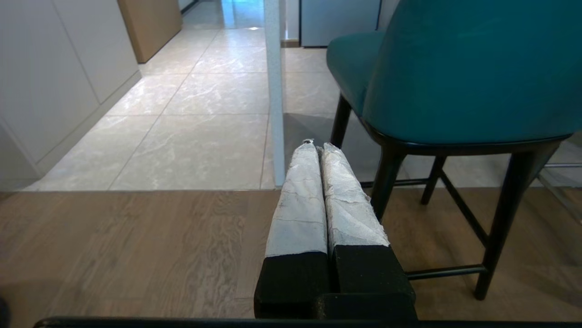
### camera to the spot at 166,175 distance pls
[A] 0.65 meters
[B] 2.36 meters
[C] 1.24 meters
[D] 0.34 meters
C

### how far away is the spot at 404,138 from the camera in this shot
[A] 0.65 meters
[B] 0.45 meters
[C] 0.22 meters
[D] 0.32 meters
B

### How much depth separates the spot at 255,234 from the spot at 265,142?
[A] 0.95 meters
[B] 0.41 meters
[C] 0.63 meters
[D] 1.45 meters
B

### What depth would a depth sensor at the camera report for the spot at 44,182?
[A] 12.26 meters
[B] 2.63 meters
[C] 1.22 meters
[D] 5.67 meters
C

